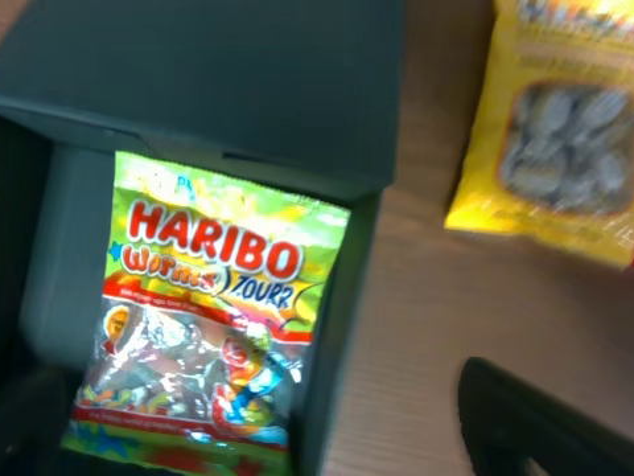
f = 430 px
**What lateral offset do the fingertips have to make up to be aligned with the yellow bag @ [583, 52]?**
Right by 19.1 cm

**Need depth of the yellow bag from the camera.**
Approx. 24.9 cm

**Up or down from the gripper's aim in the wrist cam: how far to the yellow bag?**
Up by 6.6 cm

